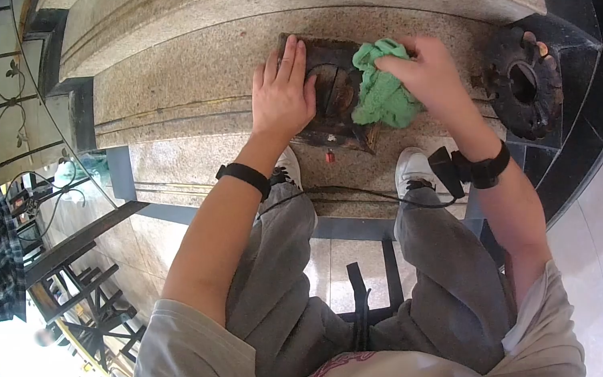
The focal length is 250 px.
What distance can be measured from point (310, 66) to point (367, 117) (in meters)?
0.15

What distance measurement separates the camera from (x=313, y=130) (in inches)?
15.99

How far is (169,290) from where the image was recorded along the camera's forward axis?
8.51 inches

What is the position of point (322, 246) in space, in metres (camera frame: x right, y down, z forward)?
(0.083, 0.233, 0.975)

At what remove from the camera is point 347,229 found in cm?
91.8

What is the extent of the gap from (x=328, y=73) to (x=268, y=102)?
4.87 inches

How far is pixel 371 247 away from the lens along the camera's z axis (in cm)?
92.4

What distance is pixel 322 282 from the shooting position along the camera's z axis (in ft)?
3.36

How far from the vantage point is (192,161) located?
0.76m

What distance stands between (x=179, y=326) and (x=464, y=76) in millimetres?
591

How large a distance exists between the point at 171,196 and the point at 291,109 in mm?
688

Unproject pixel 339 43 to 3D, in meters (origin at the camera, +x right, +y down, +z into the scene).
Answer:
(0.060, -0.240, 0.355)

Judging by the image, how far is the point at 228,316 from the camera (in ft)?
0.75

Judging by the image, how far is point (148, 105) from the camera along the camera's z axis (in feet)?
1.80

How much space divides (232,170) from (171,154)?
0.58 metres

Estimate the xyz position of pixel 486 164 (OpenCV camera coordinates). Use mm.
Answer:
(204, -26, 216)

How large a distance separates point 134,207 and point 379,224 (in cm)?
106.1

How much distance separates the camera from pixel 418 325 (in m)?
0.24
